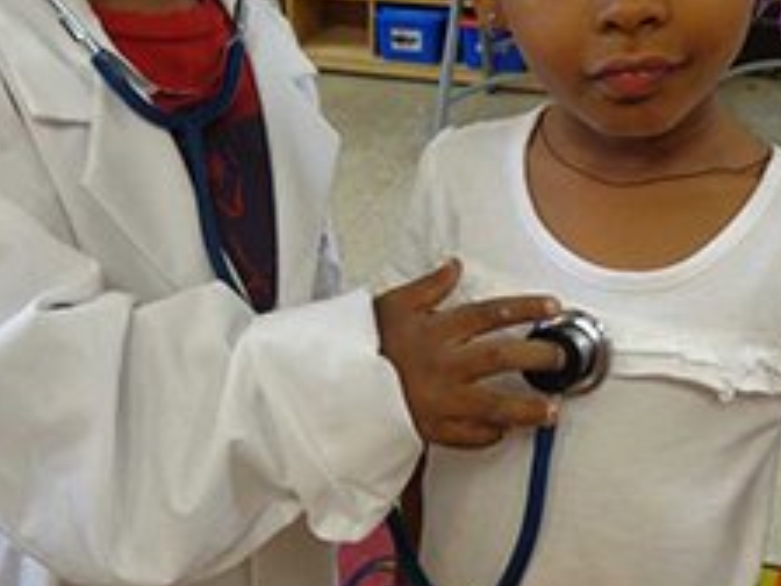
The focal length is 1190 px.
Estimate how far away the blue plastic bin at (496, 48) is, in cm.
323.6
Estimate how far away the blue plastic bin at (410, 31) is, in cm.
333.0
